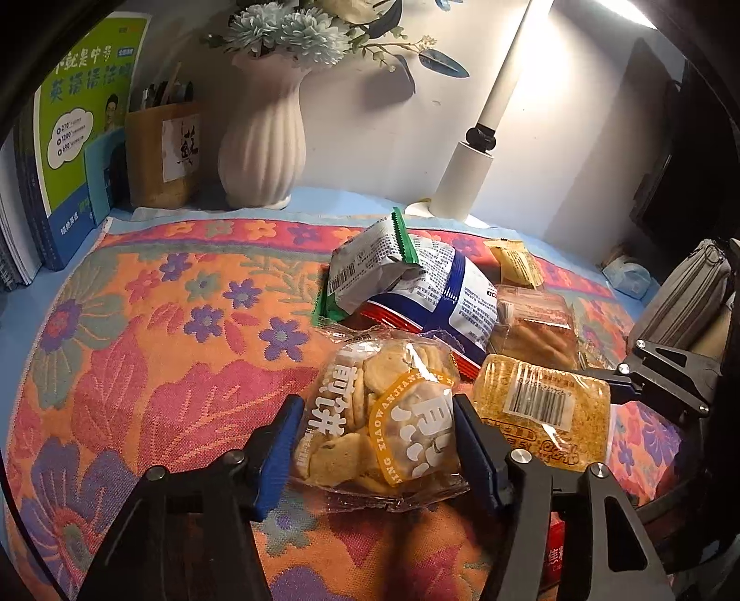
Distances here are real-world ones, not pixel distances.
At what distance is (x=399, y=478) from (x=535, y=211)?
500 millimetres

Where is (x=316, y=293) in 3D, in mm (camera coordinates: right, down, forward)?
(-37, -23, 190)

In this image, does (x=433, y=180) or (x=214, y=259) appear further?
(x=433, y=180)

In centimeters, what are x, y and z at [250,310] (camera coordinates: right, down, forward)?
(-7.5, -1.0, 16.4)

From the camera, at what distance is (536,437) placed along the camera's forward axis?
10.3cm

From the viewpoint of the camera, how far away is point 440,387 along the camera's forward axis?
11.0 cm

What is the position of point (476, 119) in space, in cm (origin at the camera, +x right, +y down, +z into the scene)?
(14.0, -27.8, 28.8)

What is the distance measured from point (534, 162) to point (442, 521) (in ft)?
1.573

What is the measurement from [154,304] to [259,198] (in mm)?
157

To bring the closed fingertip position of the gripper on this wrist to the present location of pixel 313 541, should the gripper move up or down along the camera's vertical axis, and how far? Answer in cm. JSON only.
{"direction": "down", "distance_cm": 5.4}

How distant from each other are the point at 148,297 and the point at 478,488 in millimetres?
207

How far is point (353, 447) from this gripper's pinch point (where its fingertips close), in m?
0.037

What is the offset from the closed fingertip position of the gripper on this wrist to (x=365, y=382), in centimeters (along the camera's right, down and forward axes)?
(-0.2, -1.4, -2.3)

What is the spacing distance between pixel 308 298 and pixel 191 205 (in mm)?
206

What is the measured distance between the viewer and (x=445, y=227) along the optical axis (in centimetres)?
26.6

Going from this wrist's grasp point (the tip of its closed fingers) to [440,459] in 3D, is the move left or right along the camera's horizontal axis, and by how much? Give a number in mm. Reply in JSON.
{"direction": "right", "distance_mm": 26}

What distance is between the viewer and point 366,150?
12.36 inches

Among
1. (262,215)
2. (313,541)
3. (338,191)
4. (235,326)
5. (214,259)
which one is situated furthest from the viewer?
(338,191)

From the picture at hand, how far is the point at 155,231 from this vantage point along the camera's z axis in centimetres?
18.5

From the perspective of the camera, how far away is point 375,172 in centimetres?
34.0

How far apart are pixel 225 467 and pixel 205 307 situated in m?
0.119

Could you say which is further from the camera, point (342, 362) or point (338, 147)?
point (338, 147)

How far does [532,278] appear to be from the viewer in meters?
0.225

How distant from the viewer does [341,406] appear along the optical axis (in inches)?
4.04

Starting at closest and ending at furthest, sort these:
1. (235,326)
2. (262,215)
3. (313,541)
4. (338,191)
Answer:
1. (313,541)
2. (235,326)
3. (262,215)
4. (338,191)

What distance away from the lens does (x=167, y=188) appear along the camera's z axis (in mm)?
220
